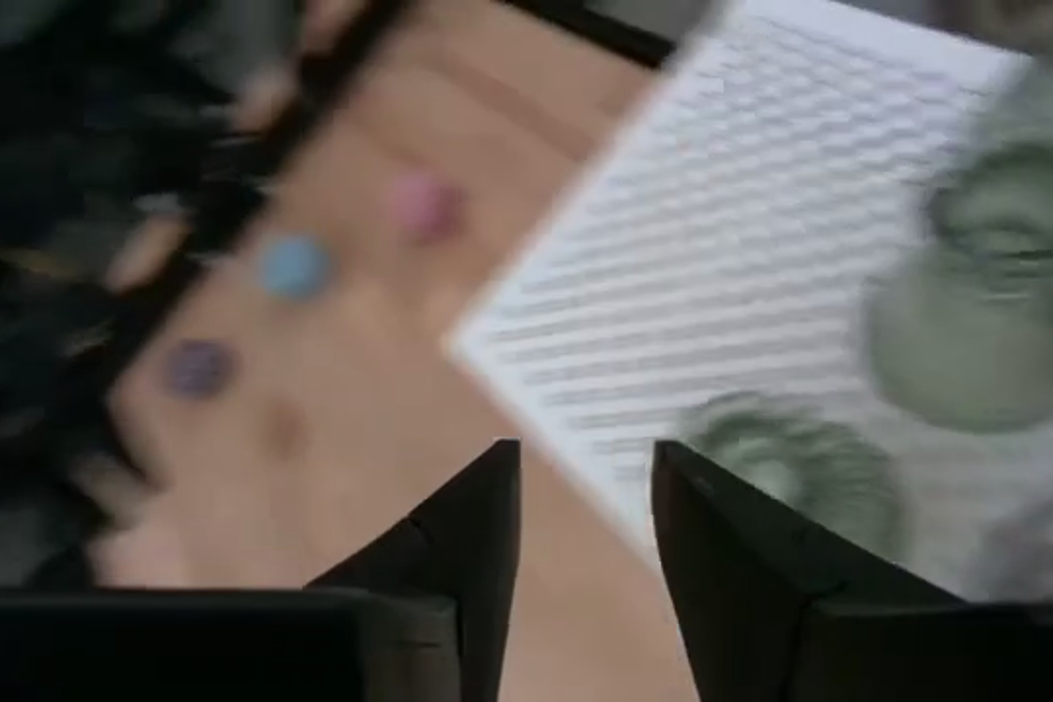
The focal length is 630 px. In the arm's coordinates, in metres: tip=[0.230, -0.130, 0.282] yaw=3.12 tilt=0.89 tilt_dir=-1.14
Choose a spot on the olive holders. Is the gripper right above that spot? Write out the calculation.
Olive holders: at (989, 334)
Spot straight below the gripper: (751, 557)
Offset right in the image ≈ 0.091 m
Offset up in the image ≈ 0.067 m
Image right, in the arm's axes = (cos(yaw), sin(yaw)) = (cos(3.12), sin(3.12)) = (-1.000, 0.022)
Image up, in the arm's axes = (-sin(yaw), cos(yaw)) = (-0.022, -1.000)
Move = offset right * image right + offset up * image up = 0.091 * (-1.000, 0.022) + 0.067 * (-0.022, -1.000) = (-0.092, -0.065) m
New position = tip + move = (0.230, -0.130) + (-0.092, -0.065) = (0.138, -0.195) m
Distance to move = sqrt((-0.092)^2 + (-0.065)^2) = 0.113 m
Lined up (within 0.02 m)? 0.113 >= 0.02, so no
